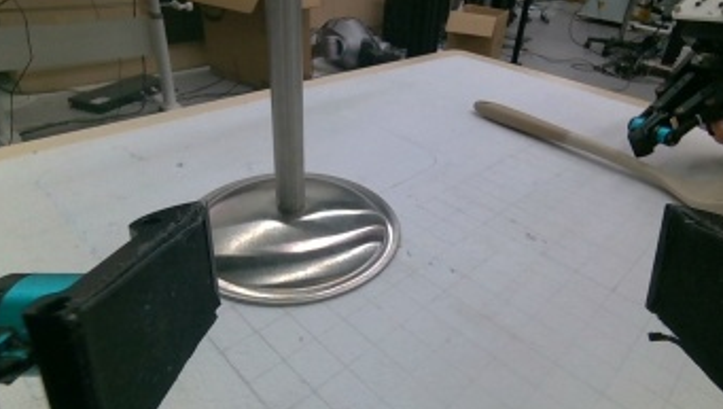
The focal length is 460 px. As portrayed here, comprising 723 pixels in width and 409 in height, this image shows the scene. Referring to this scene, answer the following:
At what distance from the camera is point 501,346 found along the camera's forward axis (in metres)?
0.240

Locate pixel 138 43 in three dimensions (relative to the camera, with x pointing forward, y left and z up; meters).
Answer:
(1.852, 0.879, 0.638)

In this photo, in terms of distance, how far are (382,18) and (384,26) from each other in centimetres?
22.3

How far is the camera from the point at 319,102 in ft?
1.746

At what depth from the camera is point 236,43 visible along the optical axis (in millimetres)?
2318

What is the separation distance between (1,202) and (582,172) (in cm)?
46.5

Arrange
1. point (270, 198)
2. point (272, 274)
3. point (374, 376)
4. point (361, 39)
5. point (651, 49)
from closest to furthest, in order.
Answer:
point (374, 376)
point (272, 274)
point (270, 198)
point (361, 39)
point (651, 49)

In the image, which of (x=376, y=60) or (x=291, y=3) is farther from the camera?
(x=376, y=60)

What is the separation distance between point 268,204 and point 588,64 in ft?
11.430

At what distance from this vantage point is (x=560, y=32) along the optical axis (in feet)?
12.510

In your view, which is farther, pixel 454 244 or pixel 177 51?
pixel 177 51

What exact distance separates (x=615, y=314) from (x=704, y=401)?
59 millimetres

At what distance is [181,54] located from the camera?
246.6 cm

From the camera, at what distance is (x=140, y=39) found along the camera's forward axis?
6.085 ft

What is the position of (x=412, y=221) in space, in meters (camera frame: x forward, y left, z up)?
(0.336, -0.038, -0.012)

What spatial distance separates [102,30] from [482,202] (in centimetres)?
185.9

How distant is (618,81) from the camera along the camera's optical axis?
3052mm

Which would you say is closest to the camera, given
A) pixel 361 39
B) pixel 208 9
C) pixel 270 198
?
pixel 270 198

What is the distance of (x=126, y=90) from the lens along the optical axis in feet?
6.966

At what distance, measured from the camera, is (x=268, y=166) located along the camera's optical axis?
15.64 inches

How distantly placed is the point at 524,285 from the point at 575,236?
0.077m

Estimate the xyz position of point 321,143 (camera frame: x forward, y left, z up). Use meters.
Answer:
(0.440, 0.038, 0.059)

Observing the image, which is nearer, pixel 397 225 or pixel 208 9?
pixel 397 225
